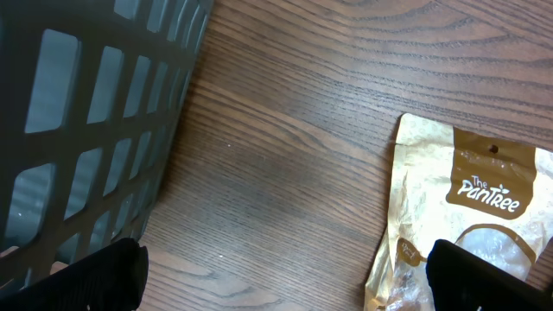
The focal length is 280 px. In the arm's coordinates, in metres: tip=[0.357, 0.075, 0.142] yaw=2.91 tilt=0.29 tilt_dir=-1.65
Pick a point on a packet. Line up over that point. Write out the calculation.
Packet: at (471, 193)
Spot straight below the gripper: (284, 166)
Gap right in the image ≈ 0.153 m
Gap up in the image ≈ -0.017 m
Image right, in the arm's axes = (cos(yaw), sin(yaw)) = (cos(2.91), sin(2.91)) = (-0.973, 0.230)
Image up, in the arm's axes = (-sin(yaw), cos(yaw)) = (-0.230, -0.973)
Move = gap right × image right + gap up × image up = 0.153 × (-0.973, 0.230) + (-0.017) × (-0.230, -0.973) = (-0.145, 0.052) m
New position = tip + move = (0.357, 0.075) + (-0.145, 0.052) = (0.212, 0.127) m
Length of the move = √((-0.145)² + 0.052²) = 0.154 m
Lined up already (within 0.02 m)? 0.154 ≥ 0.02, so no
